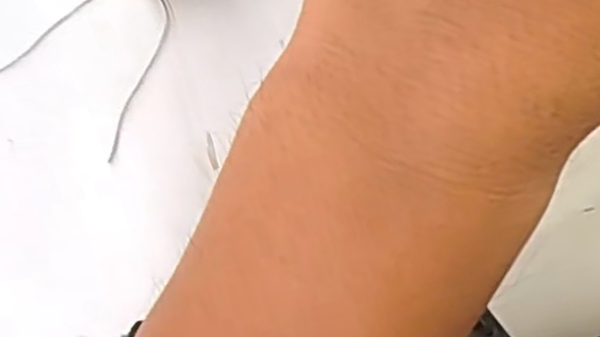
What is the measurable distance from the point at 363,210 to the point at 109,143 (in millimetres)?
134

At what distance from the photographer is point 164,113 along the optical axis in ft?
0.779

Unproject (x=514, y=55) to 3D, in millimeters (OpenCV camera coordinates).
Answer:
(33, -18, 114)

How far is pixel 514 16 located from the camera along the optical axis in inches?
4.42

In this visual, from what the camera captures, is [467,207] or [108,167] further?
[108,167]

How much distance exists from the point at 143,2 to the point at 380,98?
14.3cm

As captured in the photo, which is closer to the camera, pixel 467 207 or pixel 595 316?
pixel 467 207

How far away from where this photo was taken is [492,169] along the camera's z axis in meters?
0.122

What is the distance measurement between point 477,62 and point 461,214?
0.084 feet

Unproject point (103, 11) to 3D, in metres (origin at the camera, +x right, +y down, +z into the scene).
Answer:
(-0.067, -0.053, 0.242)

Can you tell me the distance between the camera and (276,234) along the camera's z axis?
0.131m

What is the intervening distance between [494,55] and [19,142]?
17.4 cm

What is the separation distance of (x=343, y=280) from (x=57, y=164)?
14.4cm

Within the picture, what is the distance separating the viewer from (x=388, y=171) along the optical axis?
12.5cm

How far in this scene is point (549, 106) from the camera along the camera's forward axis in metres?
0.117

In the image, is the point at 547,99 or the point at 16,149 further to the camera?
the point at 16,149

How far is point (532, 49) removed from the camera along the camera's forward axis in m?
0.113

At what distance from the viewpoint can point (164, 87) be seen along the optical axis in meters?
0.240

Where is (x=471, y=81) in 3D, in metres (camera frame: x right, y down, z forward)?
(0.027, -0.014, 0.117)

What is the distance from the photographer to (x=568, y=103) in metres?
0.119
